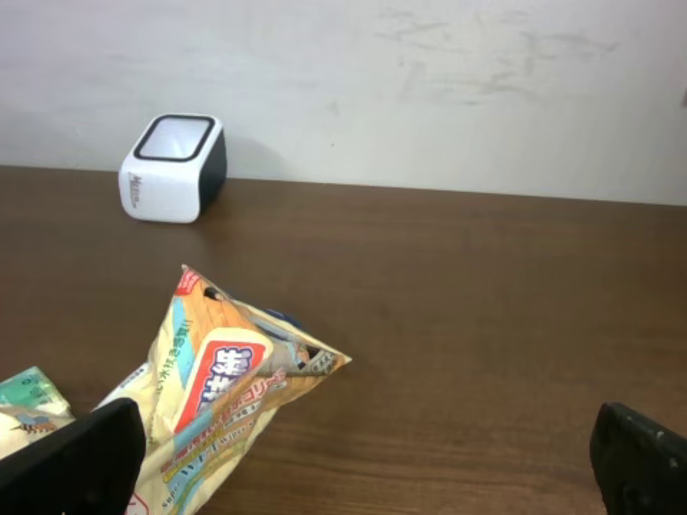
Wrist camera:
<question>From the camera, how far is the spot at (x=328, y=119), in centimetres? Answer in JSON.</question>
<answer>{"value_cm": 58.3}</answer>
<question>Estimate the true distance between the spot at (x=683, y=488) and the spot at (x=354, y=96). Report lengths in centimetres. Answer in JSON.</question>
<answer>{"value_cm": 55.1}</answer>
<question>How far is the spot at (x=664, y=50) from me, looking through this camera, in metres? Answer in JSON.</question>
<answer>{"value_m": 0.497}</answer>
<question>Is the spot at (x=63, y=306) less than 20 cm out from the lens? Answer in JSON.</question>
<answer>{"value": false}</answer>
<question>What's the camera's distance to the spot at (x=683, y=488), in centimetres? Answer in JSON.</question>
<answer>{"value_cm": 6.6}</answer>
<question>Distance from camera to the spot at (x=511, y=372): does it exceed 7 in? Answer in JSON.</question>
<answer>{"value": true}</answer>
